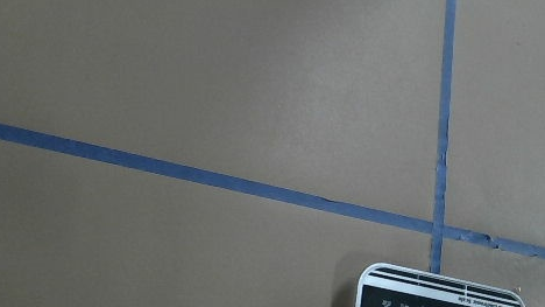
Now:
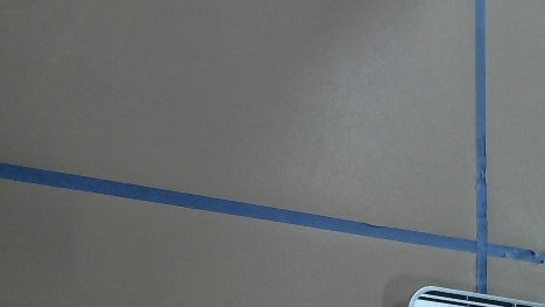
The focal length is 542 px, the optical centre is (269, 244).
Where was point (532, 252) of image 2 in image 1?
[488, 237]
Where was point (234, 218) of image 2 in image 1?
[187, 184]
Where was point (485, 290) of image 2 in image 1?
[438, 270]
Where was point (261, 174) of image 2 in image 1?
[217, 141]
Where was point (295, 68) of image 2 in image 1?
[258, 36]
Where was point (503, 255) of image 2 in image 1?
[458, 237]
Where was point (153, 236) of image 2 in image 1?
[100, 196]
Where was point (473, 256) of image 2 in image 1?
[428, 236]
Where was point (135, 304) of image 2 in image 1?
[78, 263]
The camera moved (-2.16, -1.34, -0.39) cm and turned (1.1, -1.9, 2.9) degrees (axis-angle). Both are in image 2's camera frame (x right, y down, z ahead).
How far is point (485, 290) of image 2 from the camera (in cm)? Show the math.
In image 1: (438, 270)
Lens distortion: small
Without the rotation = (438, 270) rotated by (-1.1, 1.9, -2.9) degrees = (459, 272)
Parallax in x = 459 - 485 = -26 px
Pixels from centre = 459 - 269 = 190 px
Depth = (focal length * move right - pixels from centre * move ahead) / parallax = (542 * (-2.16) - 190 * (-0.39)) / (-26) = (-1170.72 - (-74.1)) / (-26) = -1096.62 / (-26) = 42.2 cm
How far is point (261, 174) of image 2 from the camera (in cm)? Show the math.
In image 1: (217, 141)
Lens distortion: small
Without the rotation = (217, 141) rotated by (-1.1, 1.9, -2.9) degrees = (230, 154)
Parallax in x = 230 - 261 = -31 px
Pixels from centre = 230 - 269 = -39 px
Depth = (focal length * move right - pixels from centre * move ahead) / parallax = (542 * (-2.16) - (-39) * (-0.39)) / (-31) = (-1170.72 - 15.21) / (-31) = -1185.93 / (-31) = 38.3 cm
